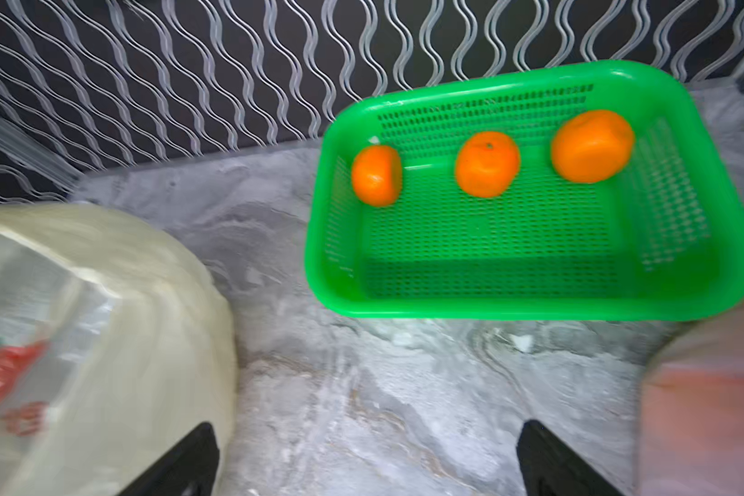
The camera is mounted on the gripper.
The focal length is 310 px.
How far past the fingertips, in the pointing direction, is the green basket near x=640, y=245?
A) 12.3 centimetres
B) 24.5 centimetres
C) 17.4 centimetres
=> B) 24.5 centimetres
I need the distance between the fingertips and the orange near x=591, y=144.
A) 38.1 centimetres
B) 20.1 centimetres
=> A) 38.1 centimetres
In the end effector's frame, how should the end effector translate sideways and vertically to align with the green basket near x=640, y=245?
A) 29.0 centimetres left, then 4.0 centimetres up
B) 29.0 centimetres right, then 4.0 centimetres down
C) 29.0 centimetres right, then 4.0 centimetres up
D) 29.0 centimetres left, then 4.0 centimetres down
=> B) 29.0 centimetres right, then 4.0 centimetres down
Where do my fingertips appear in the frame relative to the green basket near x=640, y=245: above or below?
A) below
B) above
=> A) below
